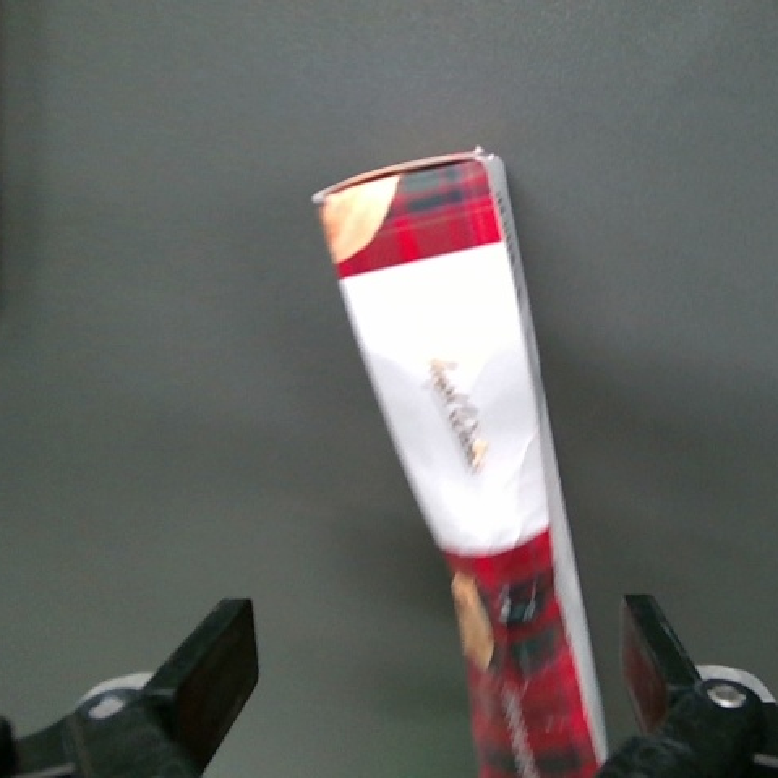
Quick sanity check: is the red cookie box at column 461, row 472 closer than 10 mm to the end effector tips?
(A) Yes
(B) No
B
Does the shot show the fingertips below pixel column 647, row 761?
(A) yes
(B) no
B
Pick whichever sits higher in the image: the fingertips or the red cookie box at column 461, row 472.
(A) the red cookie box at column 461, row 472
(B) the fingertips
A
